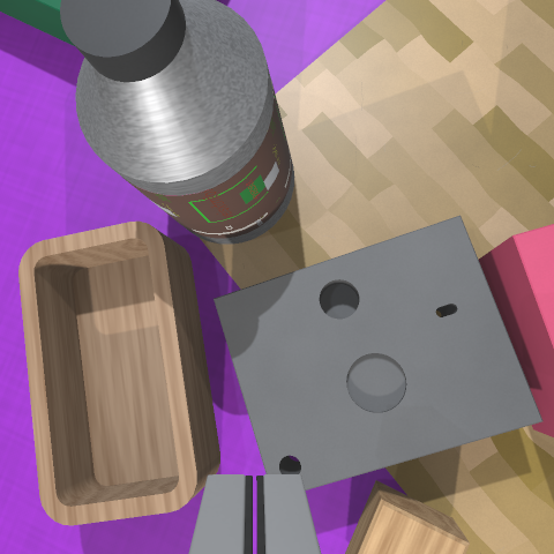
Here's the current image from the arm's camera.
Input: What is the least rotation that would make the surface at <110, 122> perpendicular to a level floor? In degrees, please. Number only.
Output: 35
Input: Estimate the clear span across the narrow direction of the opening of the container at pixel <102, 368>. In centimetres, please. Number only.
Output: 5.4
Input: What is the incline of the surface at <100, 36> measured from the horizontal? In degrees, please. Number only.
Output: 0
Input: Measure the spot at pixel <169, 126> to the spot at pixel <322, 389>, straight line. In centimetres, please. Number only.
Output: 12.2
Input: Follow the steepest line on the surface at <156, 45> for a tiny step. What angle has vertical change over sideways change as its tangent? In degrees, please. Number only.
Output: 90
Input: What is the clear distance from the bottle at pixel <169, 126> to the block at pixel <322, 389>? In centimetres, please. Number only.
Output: 2.8
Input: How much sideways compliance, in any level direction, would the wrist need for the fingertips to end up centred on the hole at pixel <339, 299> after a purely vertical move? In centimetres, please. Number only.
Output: 5.7
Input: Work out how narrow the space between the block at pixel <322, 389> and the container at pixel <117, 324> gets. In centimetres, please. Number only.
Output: 1.7
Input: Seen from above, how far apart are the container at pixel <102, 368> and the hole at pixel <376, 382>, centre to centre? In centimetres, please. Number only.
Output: 11.5
